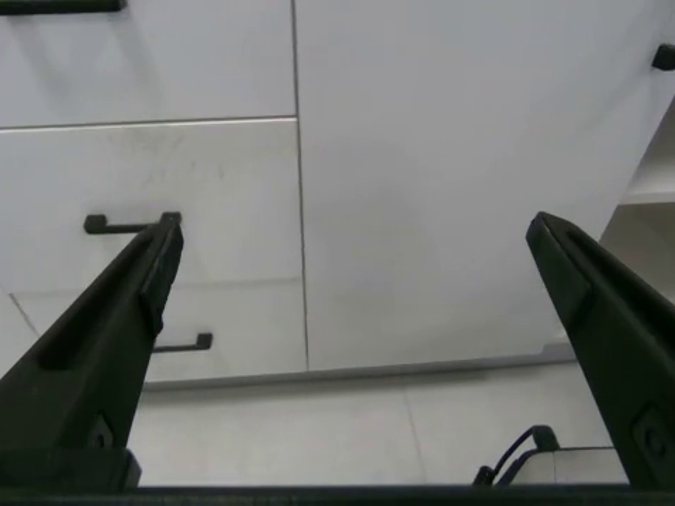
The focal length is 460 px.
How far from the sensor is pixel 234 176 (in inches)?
19.40

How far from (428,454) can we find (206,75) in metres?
0.653

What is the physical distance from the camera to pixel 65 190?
1.596 ft

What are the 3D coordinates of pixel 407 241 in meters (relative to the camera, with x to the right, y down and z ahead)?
(0.085, -0.014, 0.575)

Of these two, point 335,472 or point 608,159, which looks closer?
point 608,159

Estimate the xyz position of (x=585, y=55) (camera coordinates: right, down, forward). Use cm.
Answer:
(23.7, -18.9, 45.0)

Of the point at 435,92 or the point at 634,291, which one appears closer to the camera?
the point at 634,291

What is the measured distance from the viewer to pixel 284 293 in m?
0.612

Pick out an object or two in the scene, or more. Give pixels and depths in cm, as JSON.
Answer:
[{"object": "drawers", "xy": [131, 183], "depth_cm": 48.7}]

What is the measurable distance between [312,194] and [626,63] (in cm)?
33.8

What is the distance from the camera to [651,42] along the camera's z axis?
17.73 inches

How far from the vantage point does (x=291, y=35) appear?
0.411 metres

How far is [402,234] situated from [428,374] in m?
0.382

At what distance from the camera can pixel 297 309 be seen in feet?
2.088

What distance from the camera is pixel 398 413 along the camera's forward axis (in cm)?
79.7

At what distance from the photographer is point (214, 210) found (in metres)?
0.518

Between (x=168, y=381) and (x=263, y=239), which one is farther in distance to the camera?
(x=168, y=381)

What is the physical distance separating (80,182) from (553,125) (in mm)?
502
